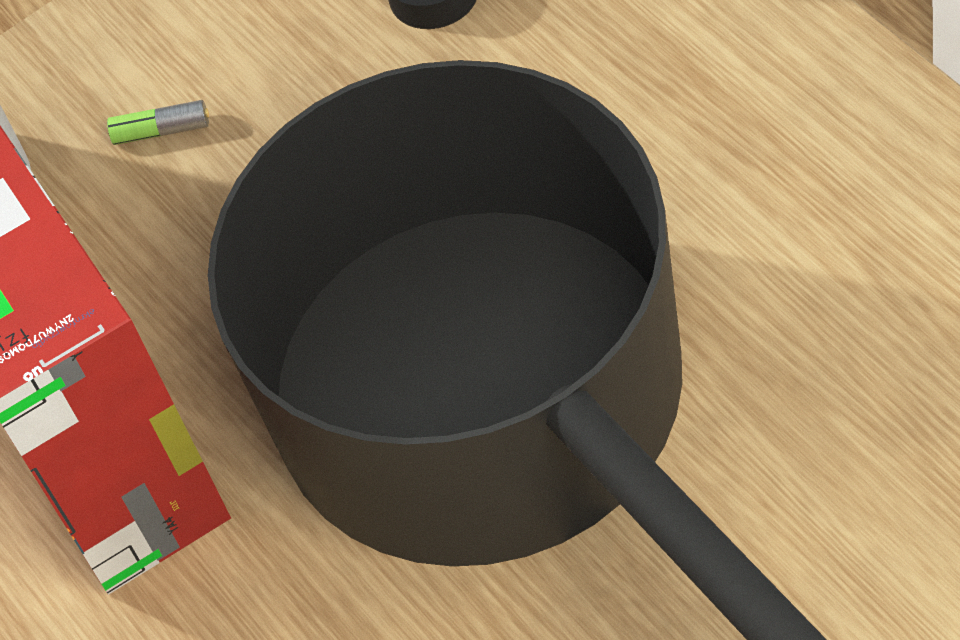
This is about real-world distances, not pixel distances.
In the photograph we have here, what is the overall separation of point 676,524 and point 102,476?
261 mm

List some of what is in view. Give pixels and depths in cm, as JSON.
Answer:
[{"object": "battery", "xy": [158, 122], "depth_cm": 125.0}]

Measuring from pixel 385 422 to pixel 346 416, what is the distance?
0.019m

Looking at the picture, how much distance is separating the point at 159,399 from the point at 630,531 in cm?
21.9

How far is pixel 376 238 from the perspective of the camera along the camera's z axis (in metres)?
1.193

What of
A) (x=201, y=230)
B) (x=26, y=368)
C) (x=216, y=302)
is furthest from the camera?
(x=201, y=230)

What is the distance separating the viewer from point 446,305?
1172mm

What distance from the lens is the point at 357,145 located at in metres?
1.138

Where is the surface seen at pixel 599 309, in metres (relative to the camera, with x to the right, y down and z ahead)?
(0.056, -0.005, 1.157)

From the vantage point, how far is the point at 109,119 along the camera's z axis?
4.116 feet

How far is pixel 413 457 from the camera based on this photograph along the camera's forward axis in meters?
1.012

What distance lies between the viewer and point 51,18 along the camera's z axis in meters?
1.318

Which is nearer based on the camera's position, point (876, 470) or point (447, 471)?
point (447, 471)

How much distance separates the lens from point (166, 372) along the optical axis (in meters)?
1.181

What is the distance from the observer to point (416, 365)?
1.156 meters

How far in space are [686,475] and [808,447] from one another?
56 millimetres

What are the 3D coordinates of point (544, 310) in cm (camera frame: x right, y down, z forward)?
(3.1, -0.4, 116.1)

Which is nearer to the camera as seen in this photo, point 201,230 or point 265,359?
point 265,359
